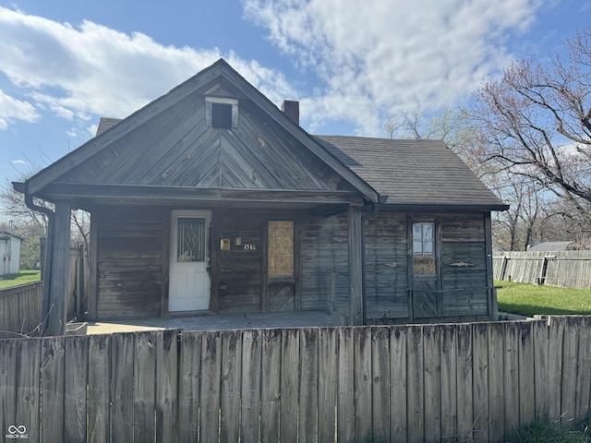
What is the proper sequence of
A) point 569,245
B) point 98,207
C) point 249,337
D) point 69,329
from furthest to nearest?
point 569,245 → point 98,207 → point 69,329 → point 249,337

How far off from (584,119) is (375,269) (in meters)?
15.9

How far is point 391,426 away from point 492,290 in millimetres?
7370

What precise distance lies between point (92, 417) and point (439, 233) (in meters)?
8.44

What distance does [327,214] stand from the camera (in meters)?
8.77

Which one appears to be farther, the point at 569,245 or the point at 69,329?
the point at 569,245

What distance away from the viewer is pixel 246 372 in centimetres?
322

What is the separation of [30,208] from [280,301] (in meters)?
5.26

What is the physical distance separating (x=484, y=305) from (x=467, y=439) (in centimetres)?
689

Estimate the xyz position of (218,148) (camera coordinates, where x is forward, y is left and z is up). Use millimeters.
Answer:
(6559, 1318, 1255)

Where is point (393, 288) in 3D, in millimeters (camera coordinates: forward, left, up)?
(9242, -2370, -1613)

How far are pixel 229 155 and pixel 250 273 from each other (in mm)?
3312

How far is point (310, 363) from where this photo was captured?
3.32 m

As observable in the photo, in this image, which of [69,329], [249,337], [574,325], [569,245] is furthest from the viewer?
[569,245]

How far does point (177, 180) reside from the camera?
618 centimetres

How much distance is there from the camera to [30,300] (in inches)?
253

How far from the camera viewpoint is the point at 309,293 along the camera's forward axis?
9.19 m

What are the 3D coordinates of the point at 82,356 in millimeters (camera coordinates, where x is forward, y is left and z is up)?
(3010, 1670, -1061)

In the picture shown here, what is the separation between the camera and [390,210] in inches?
367

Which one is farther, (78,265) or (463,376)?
(78,265)

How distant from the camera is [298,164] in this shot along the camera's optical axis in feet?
22.4

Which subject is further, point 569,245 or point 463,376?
point 569,245

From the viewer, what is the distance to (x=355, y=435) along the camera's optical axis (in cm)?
335
